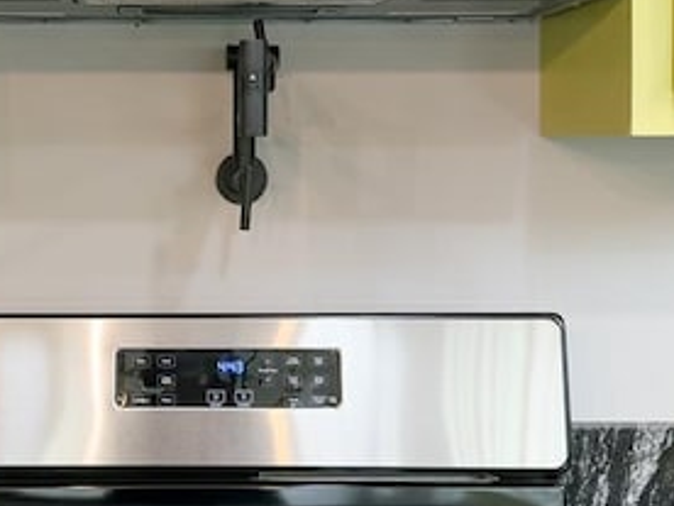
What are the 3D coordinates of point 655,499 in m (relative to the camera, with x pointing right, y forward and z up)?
(0.36, 1.68, -0.28)

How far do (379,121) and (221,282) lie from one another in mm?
256

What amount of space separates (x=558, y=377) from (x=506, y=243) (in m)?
0.19

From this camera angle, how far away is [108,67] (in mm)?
1633

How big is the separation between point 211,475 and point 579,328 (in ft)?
1.55

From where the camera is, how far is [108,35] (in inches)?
64.2

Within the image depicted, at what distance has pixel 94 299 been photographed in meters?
1.63

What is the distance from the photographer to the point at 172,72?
164 centimetres

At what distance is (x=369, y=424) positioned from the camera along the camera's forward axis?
5.03 ft

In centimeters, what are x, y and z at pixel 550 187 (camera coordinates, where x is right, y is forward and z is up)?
(24, 169, 7)

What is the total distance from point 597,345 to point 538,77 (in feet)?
1.03

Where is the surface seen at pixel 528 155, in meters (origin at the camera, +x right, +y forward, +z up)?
(0.22, 1.68, 0.11)

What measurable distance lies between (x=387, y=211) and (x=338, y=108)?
0.13 meters

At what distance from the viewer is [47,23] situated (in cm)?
162

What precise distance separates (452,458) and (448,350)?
114mm

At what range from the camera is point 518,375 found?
1564mm

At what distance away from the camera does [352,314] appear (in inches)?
61.2

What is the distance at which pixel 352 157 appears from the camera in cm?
166
